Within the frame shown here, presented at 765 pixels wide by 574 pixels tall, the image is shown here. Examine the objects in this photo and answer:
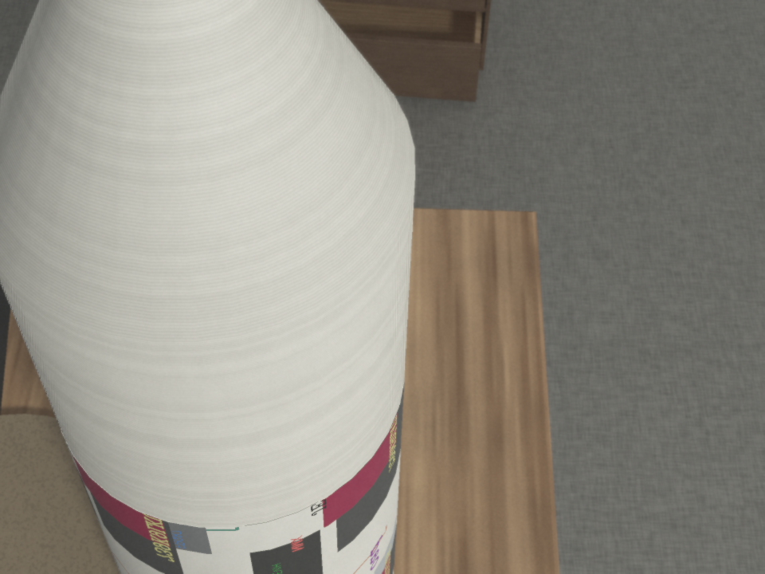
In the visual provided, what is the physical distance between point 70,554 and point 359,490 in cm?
18.1

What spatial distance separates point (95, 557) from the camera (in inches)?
16.92

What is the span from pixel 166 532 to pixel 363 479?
4.9cm

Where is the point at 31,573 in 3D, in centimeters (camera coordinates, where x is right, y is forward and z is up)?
(-12.6, 42.6, -10.3)

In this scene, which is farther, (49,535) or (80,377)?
(49,535)

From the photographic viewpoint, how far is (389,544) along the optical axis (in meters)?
0.353

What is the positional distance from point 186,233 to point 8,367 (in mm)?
305

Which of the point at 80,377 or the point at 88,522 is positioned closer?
the point at 80,377

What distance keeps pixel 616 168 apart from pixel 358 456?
1597mm

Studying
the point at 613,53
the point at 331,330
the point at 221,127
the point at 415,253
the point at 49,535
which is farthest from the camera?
the point at 613,53

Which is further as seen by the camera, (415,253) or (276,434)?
(415,253)

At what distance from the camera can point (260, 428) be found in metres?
0.242

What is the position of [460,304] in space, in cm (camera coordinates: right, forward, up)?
(3.3, 50.4, -0.7)

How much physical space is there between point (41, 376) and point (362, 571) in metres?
0.120

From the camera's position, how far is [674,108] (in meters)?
1.895

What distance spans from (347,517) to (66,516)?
0.591 feet

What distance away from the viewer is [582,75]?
1937 millimetres

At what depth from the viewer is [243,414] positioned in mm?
236

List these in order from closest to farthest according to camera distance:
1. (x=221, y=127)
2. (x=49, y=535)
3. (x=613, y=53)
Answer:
(x=221, y=127) < (x=49, y=535) < (x=613, y=53)

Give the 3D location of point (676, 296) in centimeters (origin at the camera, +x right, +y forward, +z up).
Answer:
(41.5, 167.6, -1.4)

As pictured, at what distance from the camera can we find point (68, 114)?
0.199m

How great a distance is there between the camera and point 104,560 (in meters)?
0.429

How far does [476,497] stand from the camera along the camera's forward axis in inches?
17.76
